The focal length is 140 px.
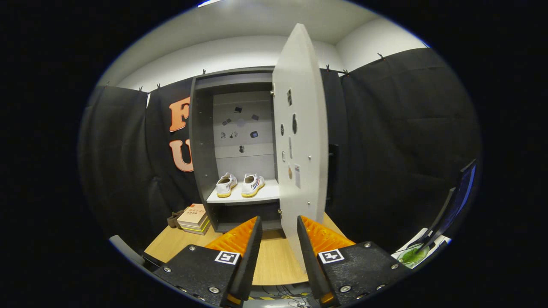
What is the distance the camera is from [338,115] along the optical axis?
1.098m

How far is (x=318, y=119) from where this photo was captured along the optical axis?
18.6cm

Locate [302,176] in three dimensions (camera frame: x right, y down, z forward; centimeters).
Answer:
(4.8, 3.9, 27.4)

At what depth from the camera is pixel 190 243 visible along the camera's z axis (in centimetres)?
54.7

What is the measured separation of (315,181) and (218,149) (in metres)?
0.733

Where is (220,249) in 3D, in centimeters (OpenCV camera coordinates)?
(-4.4, 7.8, 7.9)

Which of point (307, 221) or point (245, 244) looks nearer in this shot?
point (245, 244)

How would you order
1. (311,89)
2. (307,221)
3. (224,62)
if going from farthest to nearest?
(224,62) → (311,89) → (307,221)

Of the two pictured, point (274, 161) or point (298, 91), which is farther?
point (274, 161)

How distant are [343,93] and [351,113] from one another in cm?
24.3

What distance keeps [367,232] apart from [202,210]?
1410 mm

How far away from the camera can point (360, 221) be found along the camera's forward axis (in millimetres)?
1037

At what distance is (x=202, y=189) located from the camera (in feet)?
1.746

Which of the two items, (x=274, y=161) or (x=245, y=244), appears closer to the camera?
(x=245, y=244)

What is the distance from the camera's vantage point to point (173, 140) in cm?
97.0

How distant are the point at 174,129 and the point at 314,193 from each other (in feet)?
4.141

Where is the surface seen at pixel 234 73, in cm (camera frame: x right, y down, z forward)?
(-18.8, -42.8, 47.5)

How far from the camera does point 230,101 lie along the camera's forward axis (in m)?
0.785

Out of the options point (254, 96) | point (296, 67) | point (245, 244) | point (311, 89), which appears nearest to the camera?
point (245, 244)

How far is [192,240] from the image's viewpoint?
1.900 feet

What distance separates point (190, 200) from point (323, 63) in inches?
82.86

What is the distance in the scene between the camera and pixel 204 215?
73.4cm

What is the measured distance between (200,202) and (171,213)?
1.323 ft
